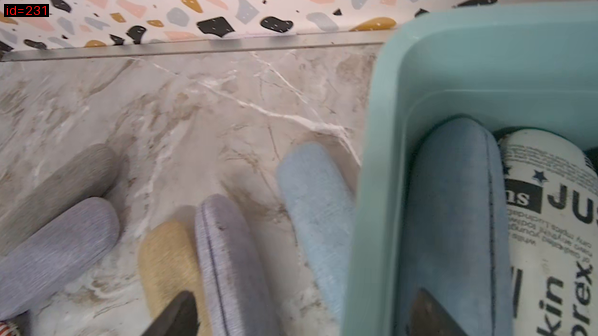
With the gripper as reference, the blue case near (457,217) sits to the right.
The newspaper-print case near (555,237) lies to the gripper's right.
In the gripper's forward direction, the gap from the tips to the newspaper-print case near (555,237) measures 0.069 meters.
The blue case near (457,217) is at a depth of 0.171 meters.
